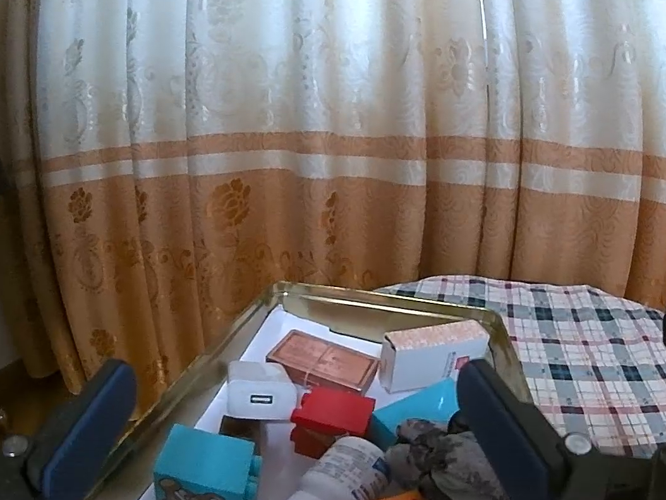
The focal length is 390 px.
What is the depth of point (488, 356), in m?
0.28
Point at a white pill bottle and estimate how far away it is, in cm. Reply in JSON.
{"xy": [332, 497], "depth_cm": 14.0}
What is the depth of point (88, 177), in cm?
74.9
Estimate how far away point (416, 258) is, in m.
0.53
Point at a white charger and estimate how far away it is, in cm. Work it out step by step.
Pixel: (262, 392)
Edge pixels: (227, 389), (296, 392)
Size in the image = √((296 − 227)² + (392 − 389)²) = 69 px
Real size ≈ 3.8 cm
Distance from the camera = focal length × real size / size in the image = 390 × 3.8 / 69 = 21.5 cm
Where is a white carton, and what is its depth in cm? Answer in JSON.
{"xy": [417, 357], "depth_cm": 24.5}
